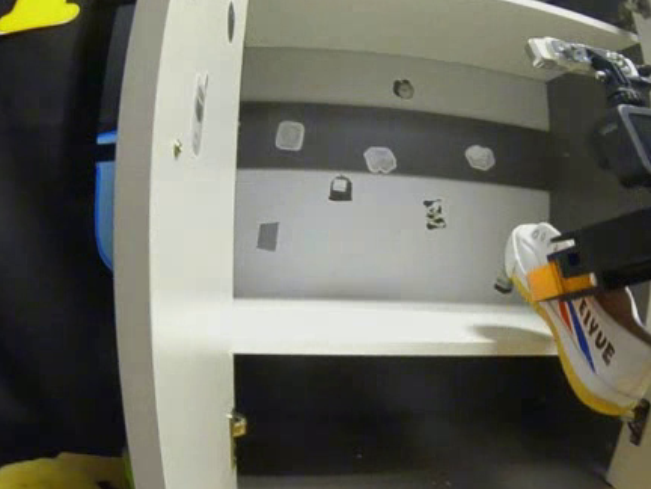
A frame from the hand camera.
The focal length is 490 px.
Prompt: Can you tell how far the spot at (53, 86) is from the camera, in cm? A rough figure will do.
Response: 73 cm.

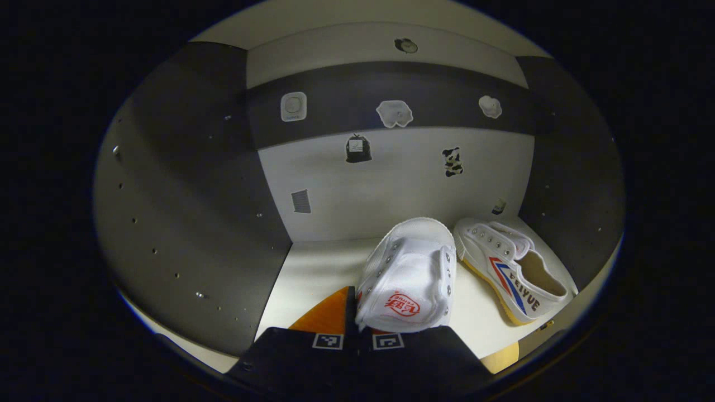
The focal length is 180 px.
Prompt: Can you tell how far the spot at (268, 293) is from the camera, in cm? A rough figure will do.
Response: 21 cm.

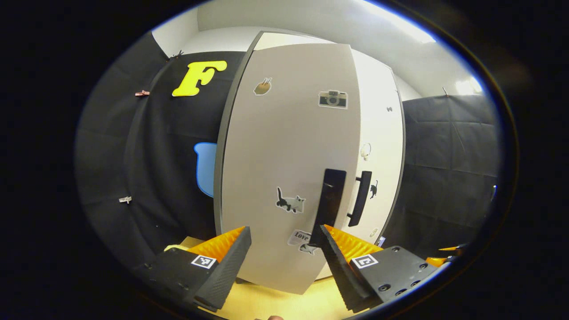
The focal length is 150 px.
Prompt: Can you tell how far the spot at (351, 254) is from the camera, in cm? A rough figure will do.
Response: 8 cm.

